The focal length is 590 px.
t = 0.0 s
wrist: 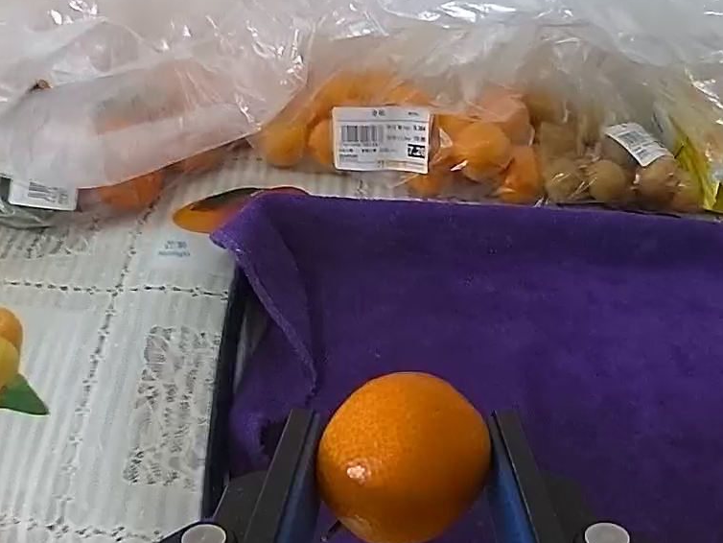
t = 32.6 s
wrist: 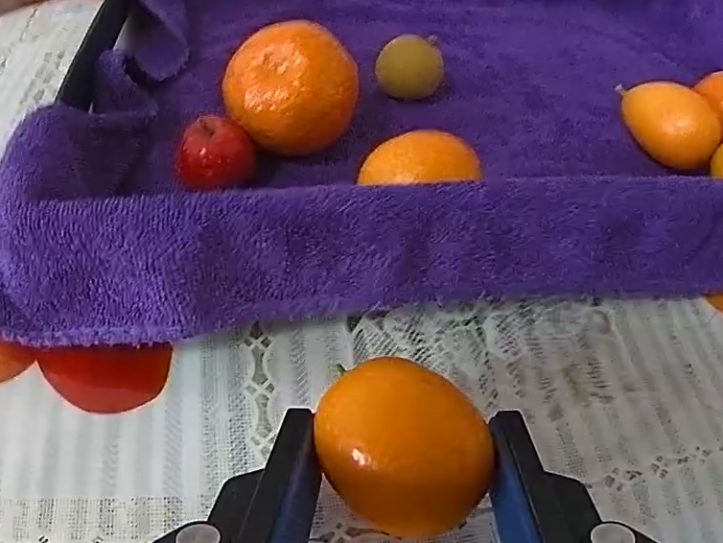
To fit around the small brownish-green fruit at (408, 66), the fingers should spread 26 mm.
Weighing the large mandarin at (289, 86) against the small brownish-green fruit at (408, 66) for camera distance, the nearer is the large mandarin.
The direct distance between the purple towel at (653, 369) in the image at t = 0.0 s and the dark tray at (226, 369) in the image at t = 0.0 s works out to 191 mm.
